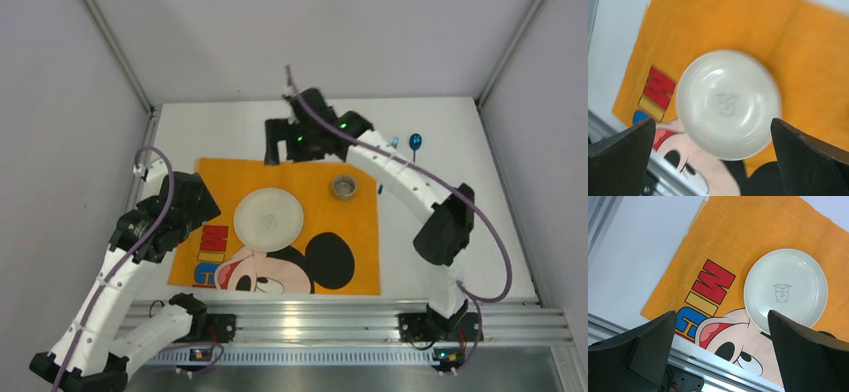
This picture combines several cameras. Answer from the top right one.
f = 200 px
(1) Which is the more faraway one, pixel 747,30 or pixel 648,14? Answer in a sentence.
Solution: Of pixel 747,30 and pixel 648,14, the one sitting further away is pixel 648,14.
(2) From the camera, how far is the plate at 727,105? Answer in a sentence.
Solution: In camera coordinates, the plate at 727,105 has a depth of 36.8 centimetres.
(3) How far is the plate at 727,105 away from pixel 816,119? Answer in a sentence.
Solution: The distance separating the plate at 727,105 and pixel 816,119 is roughly 15.1 centimetres.
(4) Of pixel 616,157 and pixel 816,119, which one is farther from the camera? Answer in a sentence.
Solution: Checking pixel 816,119 against pixel 616,157, the farther from the camera turns out to be pixel 816,119.
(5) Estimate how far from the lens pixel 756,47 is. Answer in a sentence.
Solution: From the viewpoint of this photo, pixel 756,47 is 33.2 centimetres away.
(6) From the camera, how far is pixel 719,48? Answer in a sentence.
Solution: Measured from the camera, pixel 719,48 is 35.9 centimetres away.
